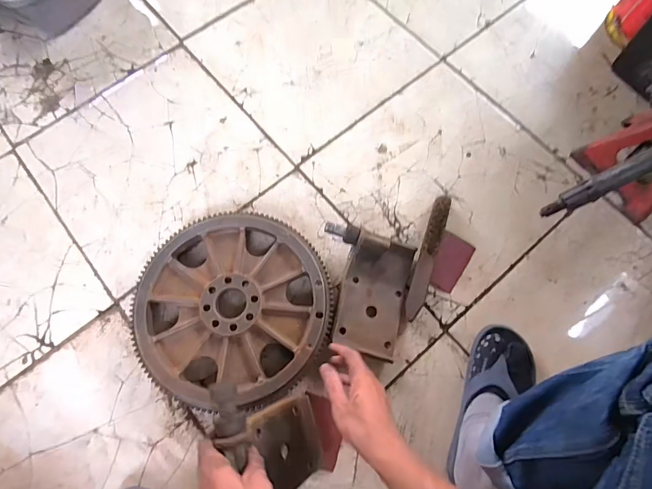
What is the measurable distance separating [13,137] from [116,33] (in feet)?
1.002

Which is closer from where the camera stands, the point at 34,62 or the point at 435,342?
the point at 435,342

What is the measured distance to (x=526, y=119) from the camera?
30.49 inches

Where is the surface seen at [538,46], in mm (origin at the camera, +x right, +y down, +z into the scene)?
(453, -423, 810)

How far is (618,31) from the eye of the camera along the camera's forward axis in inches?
30.69

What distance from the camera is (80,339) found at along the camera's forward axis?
2.123 feet

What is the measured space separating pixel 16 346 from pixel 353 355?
1.914 ft

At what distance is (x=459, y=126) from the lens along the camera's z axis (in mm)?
758

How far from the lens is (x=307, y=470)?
1.784 feet

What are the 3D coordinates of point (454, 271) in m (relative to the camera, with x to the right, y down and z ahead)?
(0.228, 0.048, 0.674)

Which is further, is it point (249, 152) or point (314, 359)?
point (249, 152)

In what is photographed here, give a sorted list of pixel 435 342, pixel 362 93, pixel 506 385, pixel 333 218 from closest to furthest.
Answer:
pixel 506 385, pixel 435 342, pixel 333 218, pixel 362 93

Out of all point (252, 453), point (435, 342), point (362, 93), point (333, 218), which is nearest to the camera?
point (252, 453)

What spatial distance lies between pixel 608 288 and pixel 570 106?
37.6 cm

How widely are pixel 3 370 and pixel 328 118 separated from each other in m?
0.726

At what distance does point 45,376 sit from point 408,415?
1.979 feet

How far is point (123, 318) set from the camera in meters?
0.654

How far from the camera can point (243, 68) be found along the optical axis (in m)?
0.800

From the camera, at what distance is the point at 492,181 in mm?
727

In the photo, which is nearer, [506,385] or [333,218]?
[506,385]

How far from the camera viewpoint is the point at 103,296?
2.190 ft

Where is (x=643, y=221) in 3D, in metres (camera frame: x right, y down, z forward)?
(0.585, -0.043, 0.700)

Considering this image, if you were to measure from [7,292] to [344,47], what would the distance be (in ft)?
2.618
